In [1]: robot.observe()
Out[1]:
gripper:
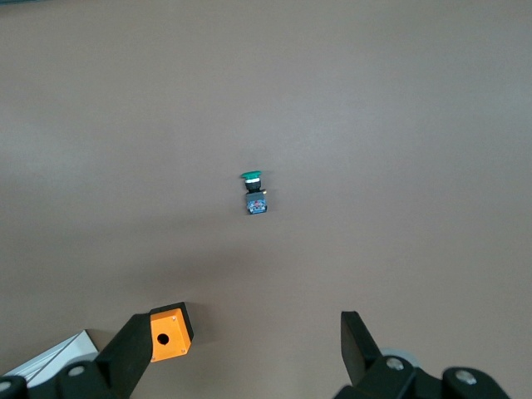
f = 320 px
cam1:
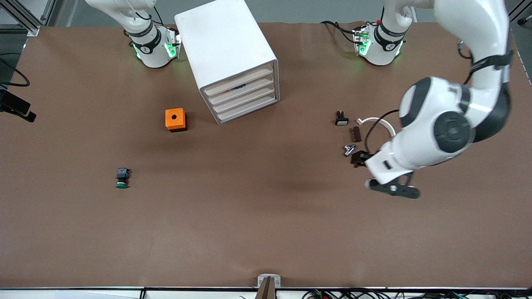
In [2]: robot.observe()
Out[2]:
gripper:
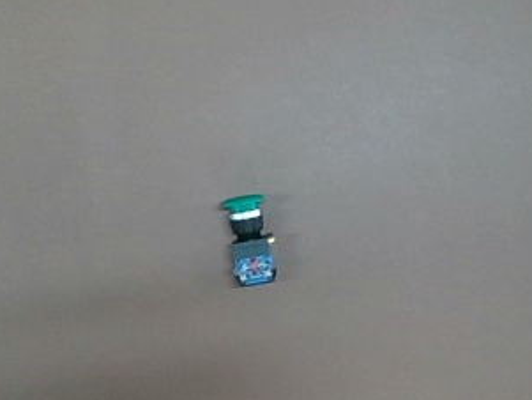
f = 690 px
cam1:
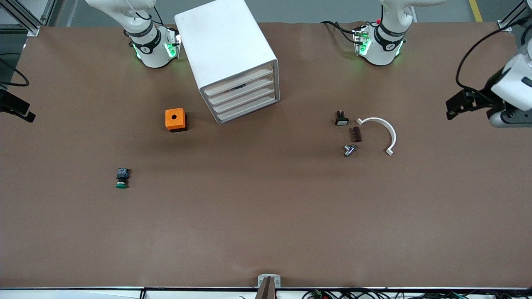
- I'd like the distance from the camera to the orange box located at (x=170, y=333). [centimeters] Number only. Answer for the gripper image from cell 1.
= 60.1
